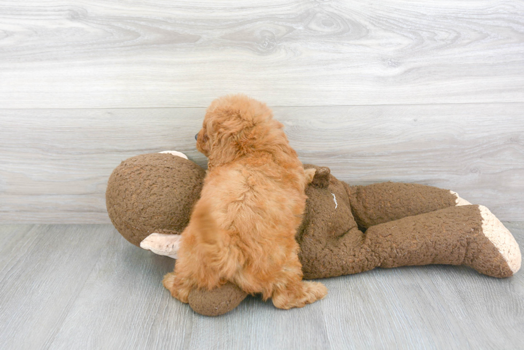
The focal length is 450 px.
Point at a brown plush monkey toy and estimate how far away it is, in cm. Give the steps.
Position in the image: (324, 225)
Endpoints: (109, 205), (516, 244)
Apparent size = √((516 − 109)² + (244 − 205)²) = 409 px
Physical size ≈ 60.0 cm
Depth = focal length × physical size / apparent size = 450 × 60.0 / 409 = 66.0 cm
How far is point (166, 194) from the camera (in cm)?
64.4
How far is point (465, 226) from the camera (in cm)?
66.0
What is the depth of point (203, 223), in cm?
51.9
